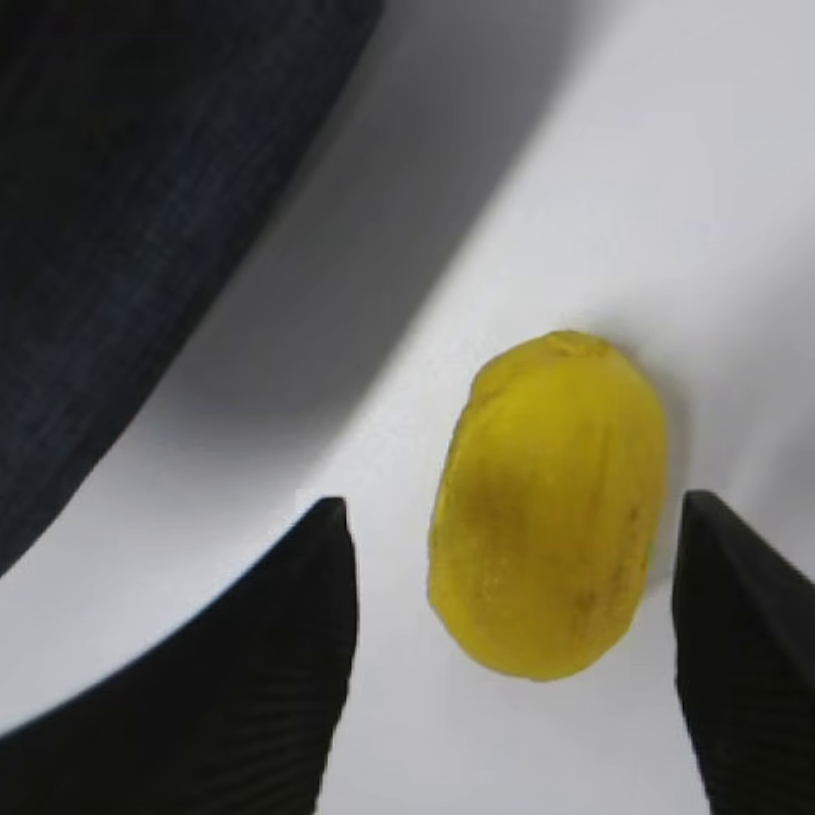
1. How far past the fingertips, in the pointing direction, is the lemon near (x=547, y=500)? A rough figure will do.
1 inch
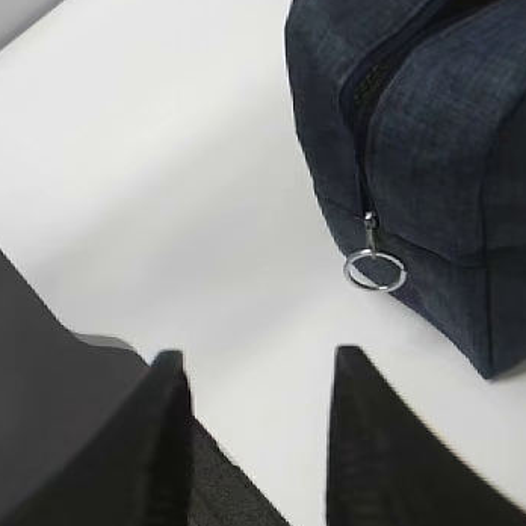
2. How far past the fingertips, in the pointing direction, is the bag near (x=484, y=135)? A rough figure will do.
5 inches
